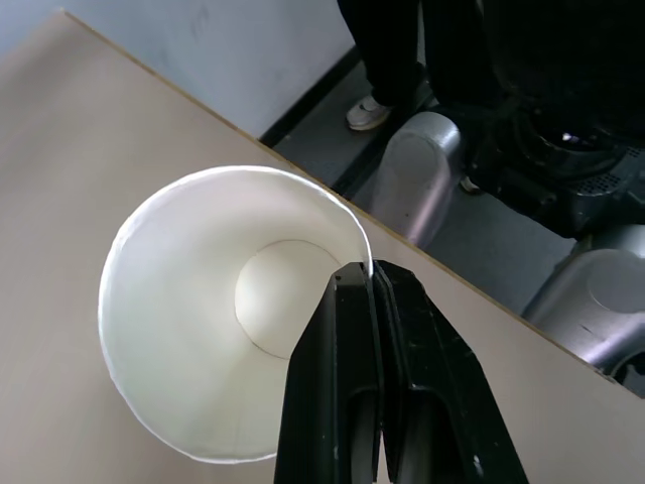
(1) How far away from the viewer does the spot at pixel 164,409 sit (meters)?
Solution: Looks like 0.09 meters.
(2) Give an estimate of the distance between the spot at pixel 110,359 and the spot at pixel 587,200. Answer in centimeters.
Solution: About 34 centimeters.
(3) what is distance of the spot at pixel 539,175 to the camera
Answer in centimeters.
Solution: Approximately 32 centimeters.
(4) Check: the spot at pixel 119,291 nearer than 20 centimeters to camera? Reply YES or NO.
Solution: YES
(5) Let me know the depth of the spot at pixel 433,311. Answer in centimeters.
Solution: Roughly 7 centimeters.
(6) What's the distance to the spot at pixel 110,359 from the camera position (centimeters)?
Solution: Looks like 9 centimeters.
